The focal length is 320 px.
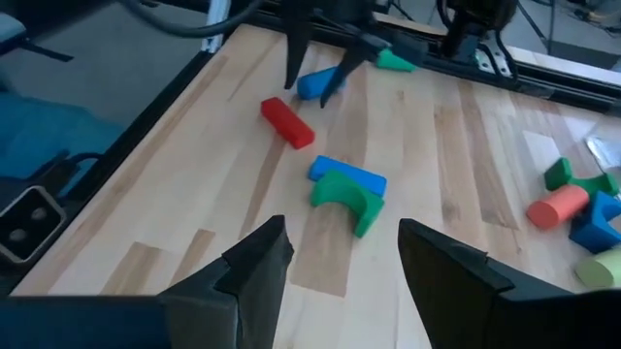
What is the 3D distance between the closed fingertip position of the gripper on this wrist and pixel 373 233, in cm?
19.4

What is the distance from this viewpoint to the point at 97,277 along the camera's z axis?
0.231 meters

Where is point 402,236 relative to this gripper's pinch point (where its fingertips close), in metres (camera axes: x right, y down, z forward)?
(0.017, 0.001, -0.008)

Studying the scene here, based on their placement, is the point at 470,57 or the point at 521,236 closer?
the point at 521,236

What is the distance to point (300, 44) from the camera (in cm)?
31.0

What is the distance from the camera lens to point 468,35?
480 mm

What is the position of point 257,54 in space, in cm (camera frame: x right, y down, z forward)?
(-8.7, -17.8, 46.3)

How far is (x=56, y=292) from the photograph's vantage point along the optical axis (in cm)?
22.1

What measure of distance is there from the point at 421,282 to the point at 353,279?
0.185 metres

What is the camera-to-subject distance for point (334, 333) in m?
0.232

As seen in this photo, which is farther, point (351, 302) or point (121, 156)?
point (121, 156)

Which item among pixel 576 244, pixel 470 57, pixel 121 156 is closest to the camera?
pixel 121 156

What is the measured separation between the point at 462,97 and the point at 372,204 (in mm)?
299

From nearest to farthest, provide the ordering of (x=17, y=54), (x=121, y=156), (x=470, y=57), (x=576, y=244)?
(x=121, y=156)
(x=576, y=244)
(x=470, y=57)
(x=17, y=54)

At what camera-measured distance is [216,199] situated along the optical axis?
11.49 inches

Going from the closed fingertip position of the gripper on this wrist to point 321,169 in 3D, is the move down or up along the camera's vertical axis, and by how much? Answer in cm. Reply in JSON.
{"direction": "up", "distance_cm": 2.5}

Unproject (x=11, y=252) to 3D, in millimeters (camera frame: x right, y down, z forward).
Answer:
(-204, 51, 207)

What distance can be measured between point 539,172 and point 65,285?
1.627 ft

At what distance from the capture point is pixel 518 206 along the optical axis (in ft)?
1.141

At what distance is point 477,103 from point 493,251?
259 mm

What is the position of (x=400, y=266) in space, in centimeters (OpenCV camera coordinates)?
(7.4, 8.0, 27.7)

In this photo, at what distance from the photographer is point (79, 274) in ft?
0.754

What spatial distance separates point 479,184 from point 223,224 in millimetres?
284

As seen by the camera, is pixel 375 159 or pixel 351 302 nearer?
pixel 351 302

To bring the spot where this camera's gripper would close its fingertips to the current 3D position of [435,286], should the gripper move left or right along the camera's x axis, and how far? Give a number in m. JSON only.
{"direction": "right", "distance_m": 0.019}

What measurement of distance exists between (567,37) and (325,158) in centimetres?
400.9

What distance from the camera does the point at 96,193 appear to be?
0.904 feet
